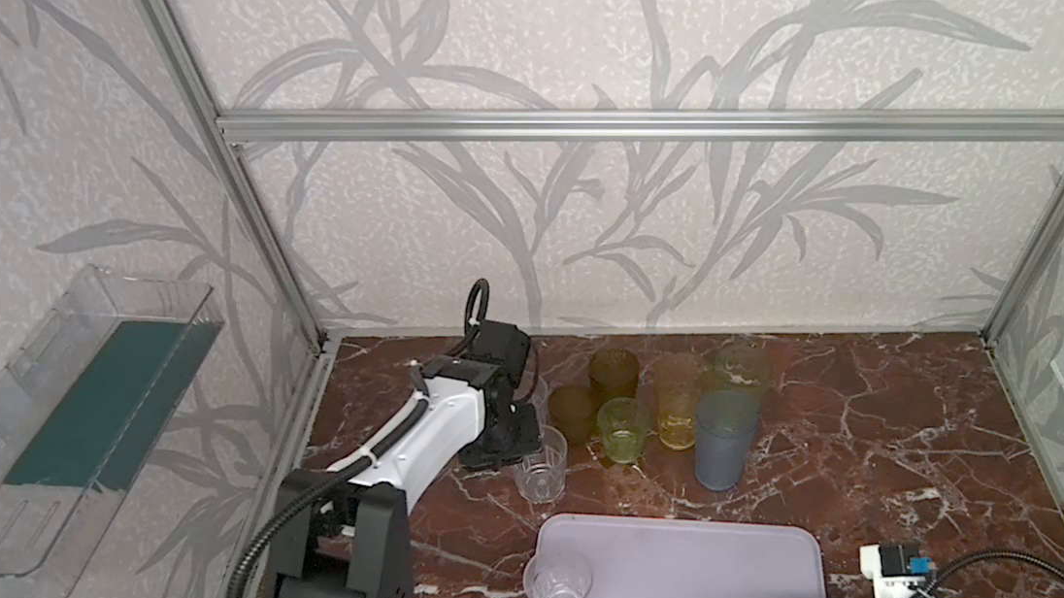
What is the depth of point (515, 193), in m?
1.075
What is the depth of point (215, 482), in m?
1.001
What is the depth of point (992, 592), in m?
0.938
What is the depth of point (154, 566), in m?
0.873
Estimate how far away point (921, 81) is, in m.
0.949
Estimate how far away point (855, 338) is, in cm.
123.9
